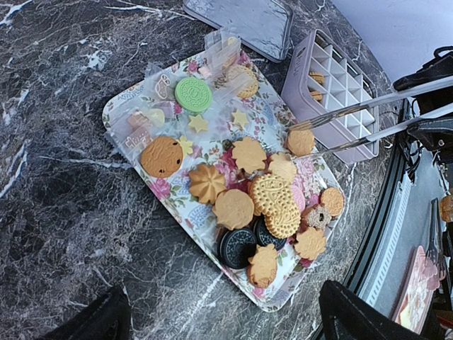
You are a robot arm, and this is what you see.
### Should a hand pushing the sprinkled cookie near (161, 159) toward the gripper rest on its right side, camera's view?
no

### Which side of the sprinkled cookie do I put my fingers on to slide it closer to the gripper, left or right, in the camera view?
left

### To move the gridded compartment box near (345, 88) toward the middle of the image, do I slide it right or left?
left

